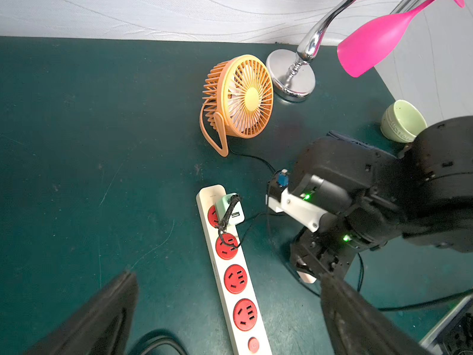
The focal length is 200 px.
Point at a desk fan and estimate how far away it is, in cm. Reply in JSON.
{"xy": [240, 98], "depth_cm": 33.2}
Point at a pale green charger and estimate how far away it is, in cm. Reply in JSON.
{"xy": [237, 218], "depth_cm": 27.6}
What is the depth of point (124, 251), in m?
0.29
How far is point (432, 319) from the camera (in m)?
0.41
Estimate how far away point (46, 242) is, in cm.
26.6
